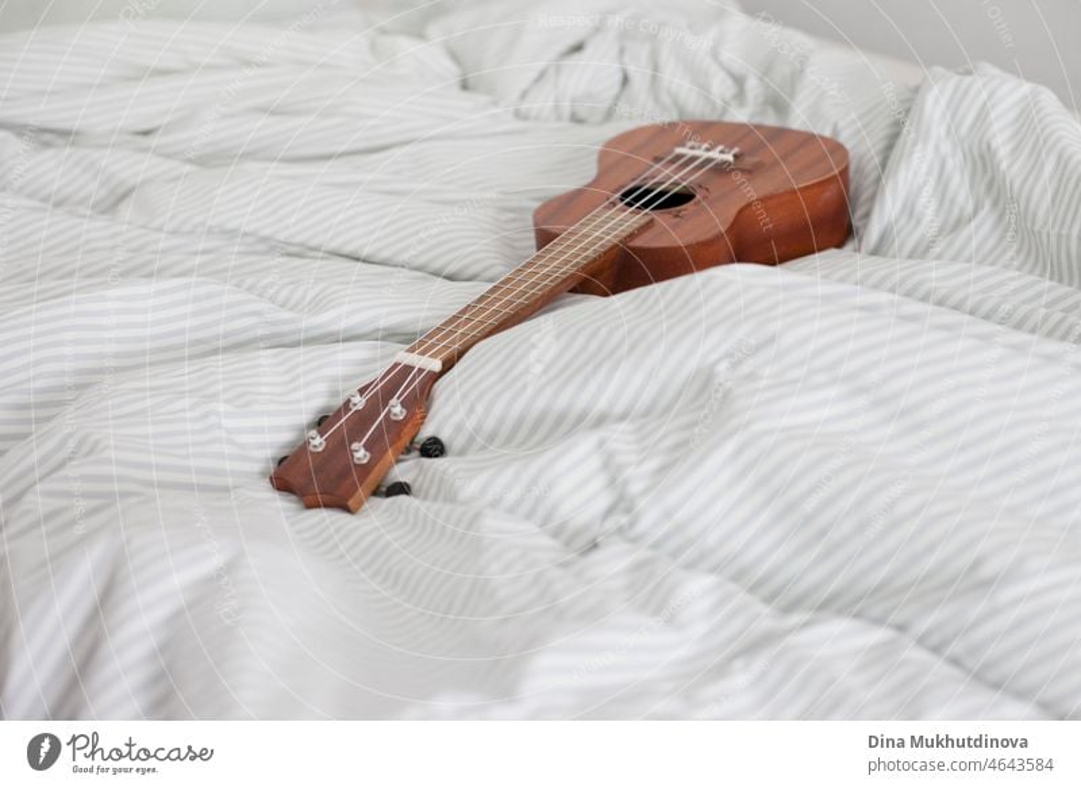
closer one (the ukulele headstock, the ukulele bridge): The ukulele headstock
length estimate for the ukulele soundhole: 0.2 feet
the brown wooden instrument depth: 4.4 feet
